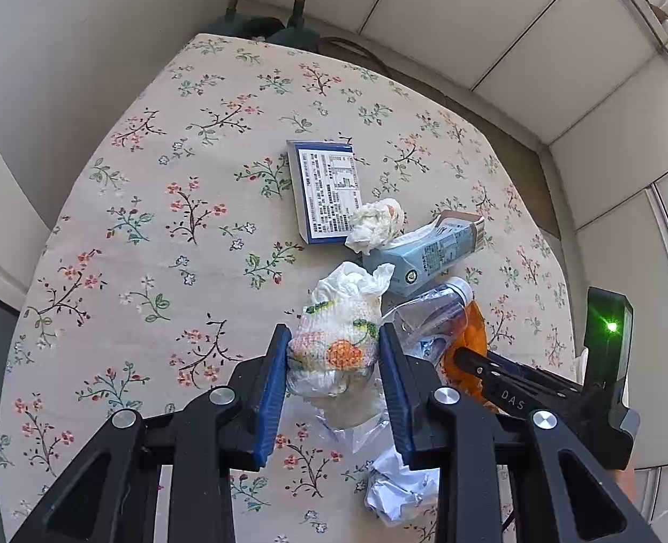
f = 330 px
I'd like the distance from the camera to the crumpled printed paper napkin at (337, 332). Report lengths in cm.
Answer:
11.3 centimeters, roughly.
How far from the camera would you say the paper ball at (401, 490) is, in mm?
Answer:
Somewhere near 201 millimeters.
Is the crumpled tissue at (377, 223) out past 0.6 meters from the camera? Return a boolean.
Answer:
false
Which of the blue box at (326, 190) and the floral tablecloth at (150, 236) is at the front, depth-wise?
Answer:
That would be the floral tablecloth.
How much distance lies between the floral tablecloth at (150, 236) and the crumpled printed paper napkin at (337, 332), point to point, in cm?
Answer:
Close to 18.9 centimeters.
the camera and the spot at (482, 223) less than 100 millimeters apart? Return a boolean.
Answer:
false
